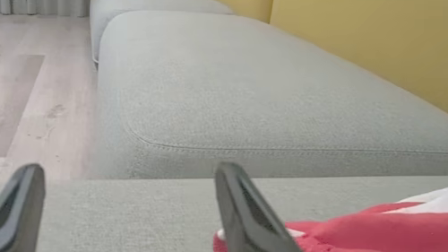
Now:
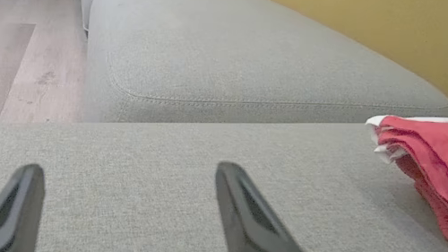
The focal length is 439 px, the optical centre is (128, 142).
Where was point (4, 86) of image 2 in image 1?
[12, 120]
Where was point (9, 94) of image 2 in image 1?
[17, 129]
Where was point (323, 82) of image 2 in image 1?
[352, 126]
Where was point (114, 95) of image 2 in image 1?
[127, 142]
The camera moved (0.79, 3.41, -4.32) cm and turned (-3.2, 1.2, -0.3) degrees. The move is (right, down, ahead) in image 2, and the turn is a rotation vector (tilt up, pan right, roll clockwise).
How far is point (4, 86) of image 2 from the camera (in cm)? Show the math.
In image 1: (12, 120)
Lens distortion: small
With the camera's turn undone = (12, 120) rotated by (3.2, -1.2, 0.3) degrees = (2, 94)
Disparity in y = 94 − 86 = 8 px, too small to triangulate
Estimated depth ≈ 150.6 cm
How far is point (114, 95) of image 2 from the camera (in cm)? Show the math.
In image 1: (127, 142)
Lens distortion: small
With the camera's turn undone = (127, 142) rotated by (3.2, -1.2, 0.3) degrees = (118, 117)
Disparity in y = 117 − 95 = 22 px
Pixels from centre = 117 − 142 = -25 px
Depth = (focal length × move down − pixels from centre × move ahead) ÷ disparity = (439 × 3.41 − (-25) × (-4.32)) ÷ 22 = (1496.99 − 108) ÷ 22 = 1388.99 ÷ 22 = 63.1 cm
